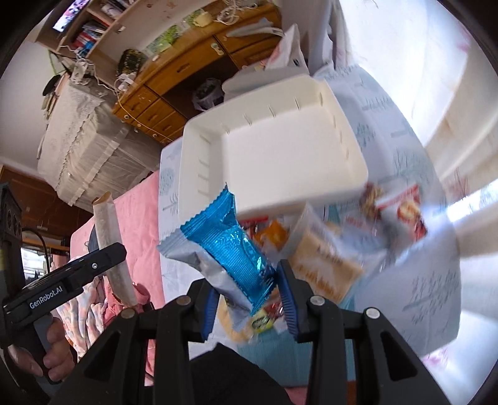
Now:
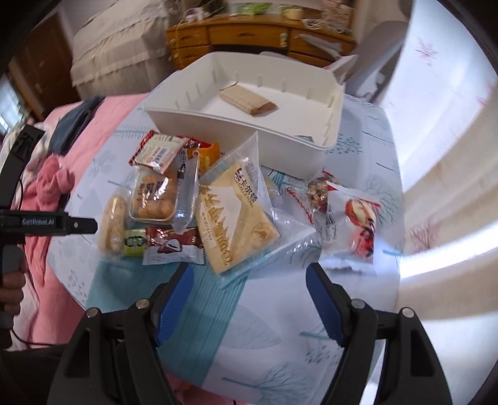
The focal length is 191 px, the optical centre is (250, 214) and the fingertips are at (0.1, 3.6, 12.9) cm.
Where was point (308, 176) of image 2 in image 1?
[355, 197]
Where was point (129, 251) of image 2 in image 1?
[261, 330]
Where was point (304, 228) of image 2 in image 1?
[377, 253]
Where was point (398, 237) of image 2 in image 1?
[438, 193]
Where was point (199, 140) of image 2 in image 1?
[252, 219]
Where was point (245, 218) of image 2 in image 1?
[337, 272]
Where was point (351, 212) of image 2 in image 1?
[403, 217]
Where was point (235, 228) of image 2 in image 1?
[334, 280]
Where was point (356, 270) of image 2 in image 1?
[421, 248]
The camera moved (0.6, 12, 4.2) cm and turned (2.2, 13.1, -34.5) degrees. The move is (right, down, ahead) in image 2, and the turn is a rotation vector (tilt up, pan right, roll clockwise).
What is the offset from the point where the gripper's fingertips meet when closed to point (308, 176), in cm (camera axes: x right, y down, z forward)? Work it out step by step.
In image 1: (355, 197)
Lens distortion: too large to triangulate
Depth ≈ 26.3 cm
Right of the camera ≈ 8.5 cm
Down from the camera ≈ -5.6 cm
From the fingertips = (right, down, depth) − fingertips = (8.5, -5.6, 26.3) − (0.1, 3.6, 12.9) = (8.4, -9.2, 13.4) cm
Between the fingers? no
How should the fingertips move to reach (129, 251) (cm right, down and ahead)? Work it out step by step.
In image 1: (261, 330)
Lens distortion: too large to triangulate
Depth ≈ 22.9 cm
Right of the camera ≈ -17.2 cm
Down from the camera ≈ 5.3 cm
From the fingertips = (right, down, depth) − fingertips = (-17.2, 5.3, 22.9) − (0.1, 3.6, 12.9) = (-17.3, 1.7, 10.0) cm
Between the fingers? no
